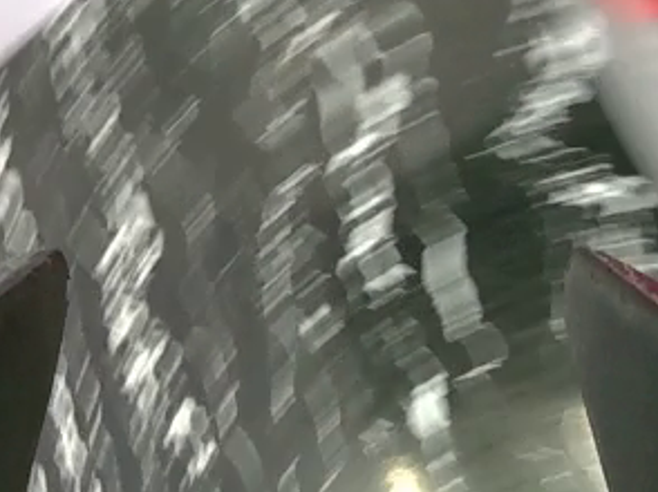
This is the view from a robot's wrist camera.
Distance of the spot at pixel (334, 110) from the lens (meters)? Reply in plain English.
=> The depth at the spot at pixel (334, 110) is 0.487 metres.
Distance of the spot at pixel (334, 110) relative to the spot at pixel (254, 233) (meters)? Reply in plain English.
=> The distance of the spot at pixel (254, 233) from the spot at pixel (334, 110) is about 0.095 metres.
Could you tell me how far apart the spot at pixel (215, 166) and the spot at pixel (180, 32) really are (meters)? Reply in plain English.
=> The segment joining the spot at pixel (215, 166) and the spot at pixel (180, 32) has a length of 0.094 metres.
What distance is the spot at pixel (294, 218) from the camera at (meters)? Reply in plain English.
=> The spot at pixel (294, 218) sits 0.511 metres from the camera.
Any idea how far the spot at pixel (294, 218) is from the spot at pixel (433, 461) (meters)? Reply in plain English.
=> From the spot at pixel (294, 218) to the spot at pixel (433, 461) it is 0.154 metres.
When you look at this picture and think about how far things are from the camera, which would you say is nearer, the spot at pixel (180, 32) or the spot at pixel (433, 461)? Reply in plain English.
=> The spot at pixel (180, 32) and the spot at pixel (433, 461) differ in depth, and the closer of them is the spot at pixel (433, 461).
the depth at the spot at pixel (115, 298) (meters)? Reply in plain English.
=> Along the camera's viewing axis, the spot at pixel (115, 298) is 0.620 metres out.
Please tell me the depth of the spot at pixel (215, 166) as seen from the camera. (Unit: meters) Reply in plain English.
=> The depth at the spot at pixel (215, 166) is 0.549 metres.
